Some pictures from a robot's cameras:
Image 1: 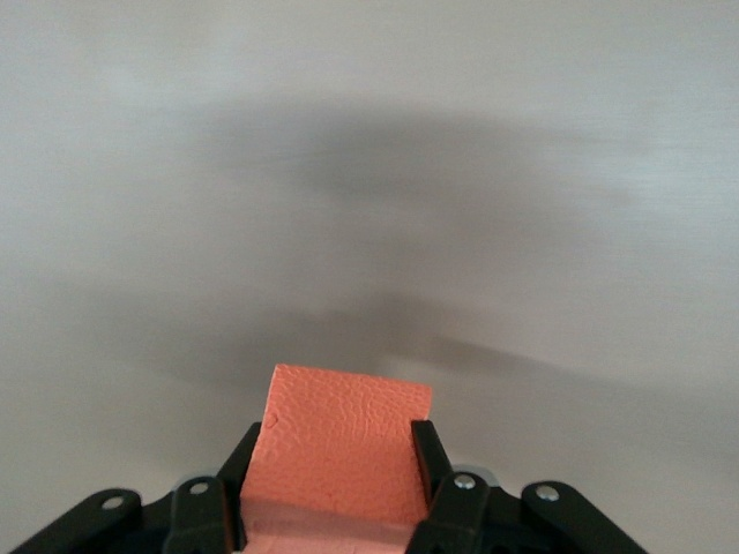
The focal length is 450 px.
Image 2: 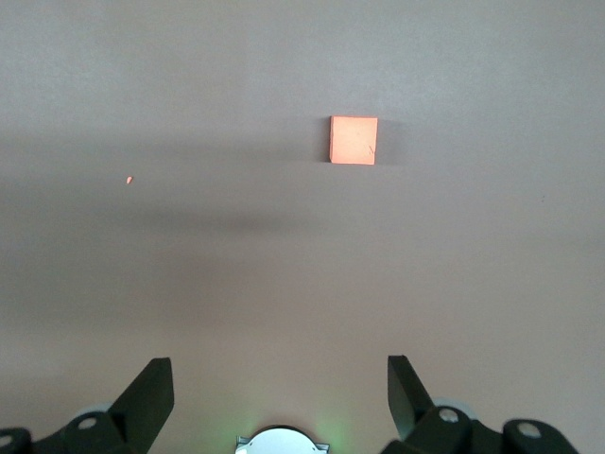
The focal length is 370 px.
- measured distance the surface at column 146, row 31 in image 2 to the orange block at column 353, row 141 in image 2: 333 millimeters
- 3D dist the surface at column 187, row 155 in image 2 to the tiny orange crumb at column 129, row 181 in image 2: 104 millimeters
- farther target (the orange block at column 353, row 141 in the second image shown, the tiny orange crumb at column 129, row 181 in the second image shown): the tiny orange crumb
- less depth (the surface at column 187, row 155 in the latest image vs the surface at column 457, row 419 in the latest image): the surface at column 457, row 419 in the latest image
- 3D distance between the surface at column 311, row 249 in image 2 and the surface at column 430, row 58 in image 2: 332 millimeters
